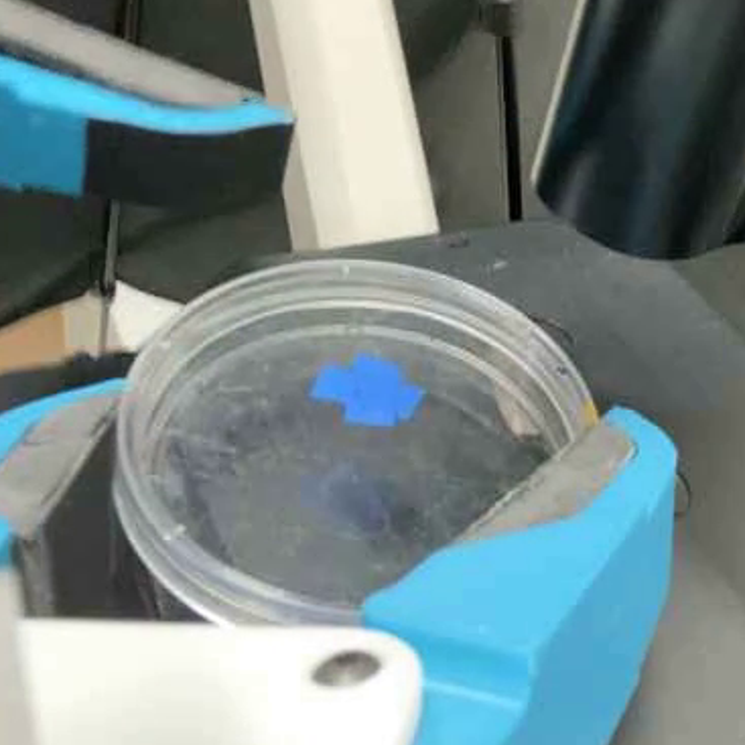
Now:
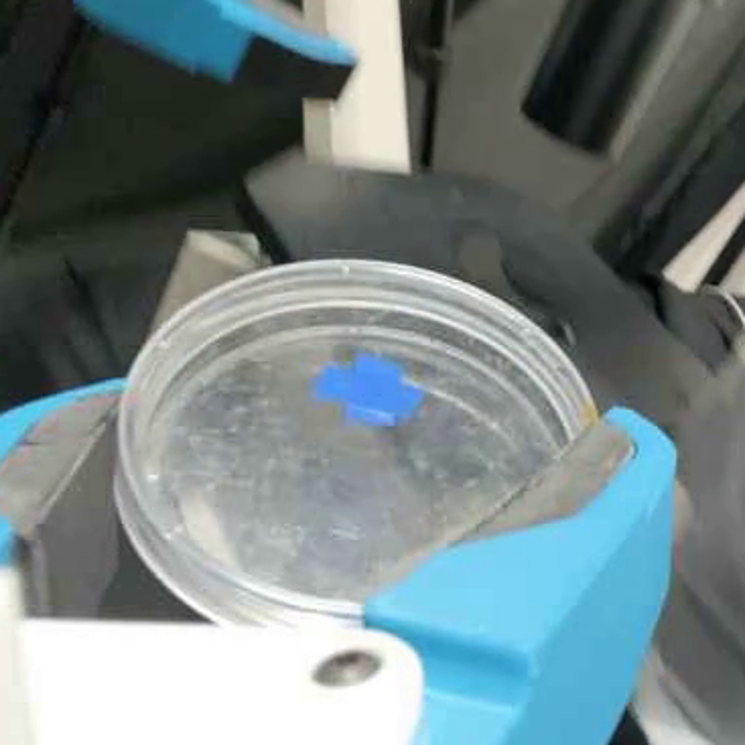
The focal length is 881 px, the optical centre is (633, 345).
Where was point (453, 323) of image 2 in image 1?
moved
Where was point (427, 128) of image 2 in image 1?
[504, 100]
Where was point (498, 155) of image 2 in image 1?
hidden
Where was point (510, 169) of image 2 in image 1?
hidden
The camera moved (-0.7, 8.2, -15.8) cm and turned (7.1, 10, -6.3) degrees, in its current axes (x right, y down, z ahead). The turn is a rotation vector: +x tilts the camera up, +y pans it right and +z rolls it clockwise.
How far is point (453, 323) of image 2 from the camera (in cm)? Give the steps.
Match in image 1: it moved, so can't triangulate
Depth ≈ 14.6 cm
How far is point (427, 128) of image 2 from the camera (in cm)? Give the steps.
Match in image 1: (504, 100)
Lens distortion: small
With the camera's turn undone = (504, 100) rotated by (-7.1, -10, 6.3) degrees = (370, 186)
Shift in y = 186 − 128 = 58 px
Pixels from centre = 186 − 345 = -159 px
Depth = (focal length × move down − pixels from centre × move ahead) ÷ shift = (881 × 8.2 − (-159) × (-15.8)) ÷ 58 = (7224.2 − 2512.2) ÷ 58 = 4712 ÷ 58 = 81.2 cm
